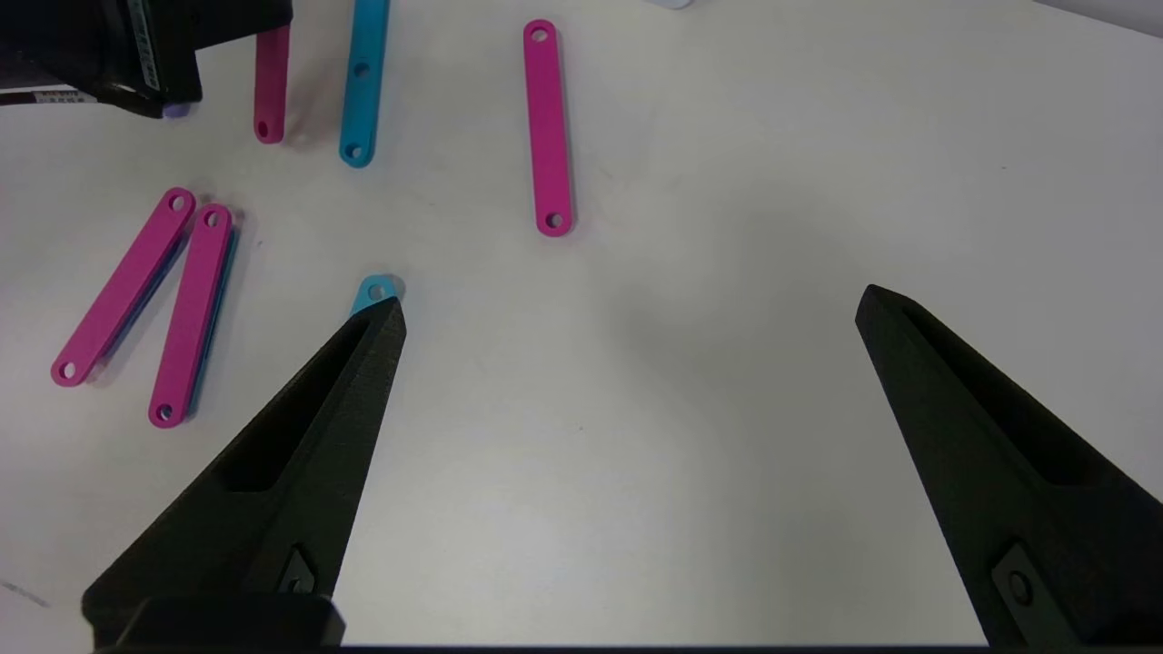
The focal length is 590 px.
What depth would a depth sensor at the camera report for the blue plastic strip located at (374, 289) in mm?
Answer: 333 millimetres
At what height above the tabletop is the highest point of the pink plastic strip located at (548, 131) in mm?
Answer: 15 millimetres
